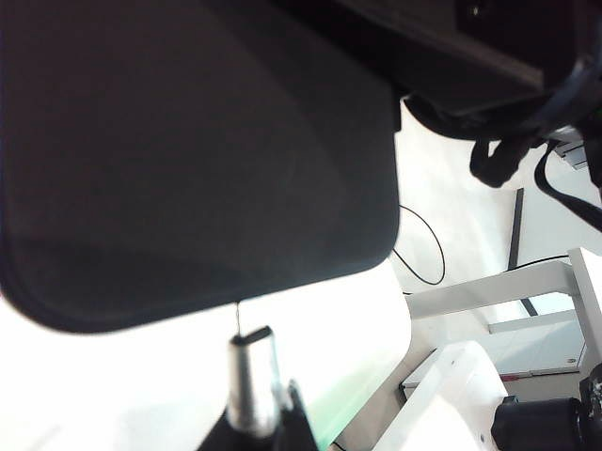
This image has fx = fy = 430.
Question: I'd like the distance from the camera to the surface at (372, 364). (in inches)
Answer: Approx. 15.1 inches

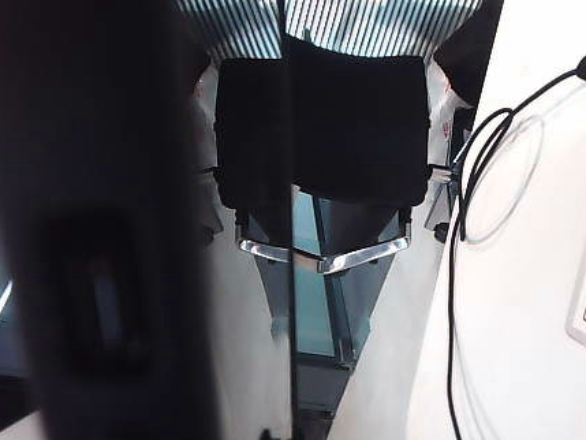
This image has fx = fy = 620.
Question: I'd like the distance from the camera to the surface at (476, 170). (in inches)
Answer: Approx. 18.6 inches

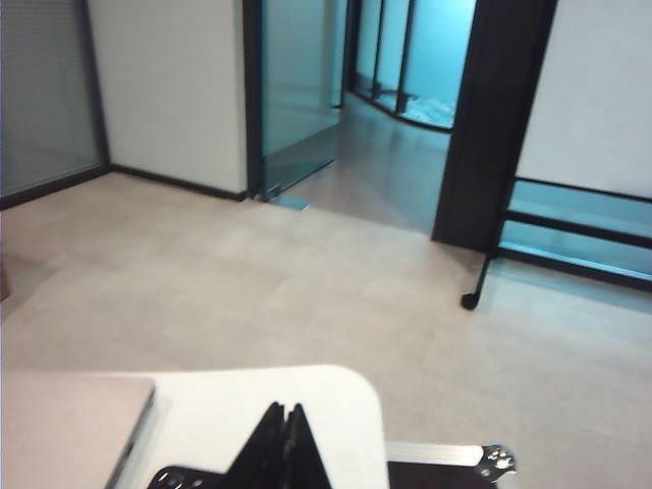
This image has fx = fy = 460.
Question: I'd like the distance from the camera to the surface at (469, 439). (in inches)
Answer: Approx. 48.6 inches

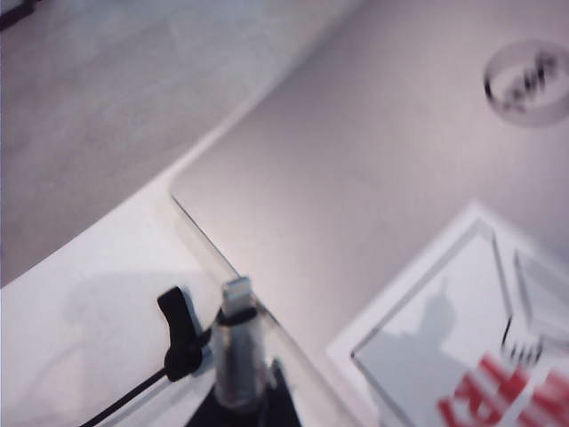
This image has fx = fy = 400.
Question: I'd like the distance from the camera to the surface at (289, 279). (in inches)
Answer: Approx. 7.4 inches

